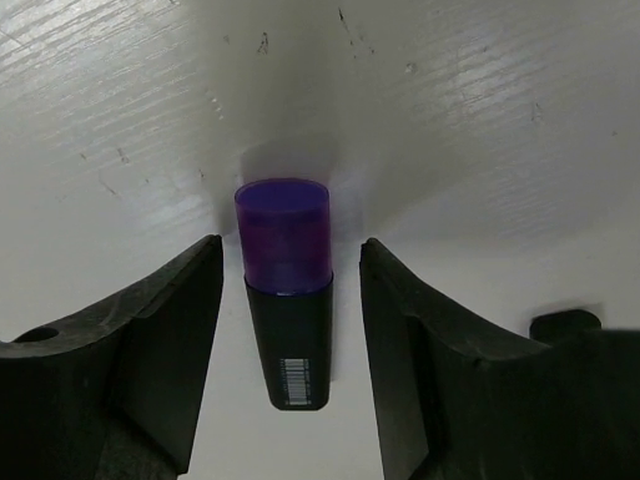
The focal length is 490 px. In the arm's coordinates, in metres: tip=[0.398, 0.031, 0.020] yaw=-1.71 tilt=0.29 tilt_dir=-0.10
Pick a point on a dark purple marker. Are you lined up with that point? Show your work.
Dark purple marker: pixel (282, 213)
Going straight down, the gripper lands at: (289, 248)
Gap right in the picture ≈ -0.001 m
Gap up in the picture ≈ 0.021 m
Picture right, in the arm's axes = (cos(yaw), sin(yaw)) = (cos(-1.71), sin(-1.71)) = (-0.139, -0.990)
Picture up, in the arm's axes = (-sin(yaw), cos(yaw)) = (0.990, -0.139)
Move = gap right × picture right + gap up × picture up = -0.001 × (-0.139, -0.990) + 0.021 × (0.990, -0.139) = (0.021, -0.002) m
Goal = tip + move = (0.398, 0.031) + (0.021, -0.002) = (0.419, 0.029) m
Length of the move = √(0.021² + (-0.002)²) = 0.021 m
Lined up (within 0.02 m)? 0.021 ≥ 0.02, so no
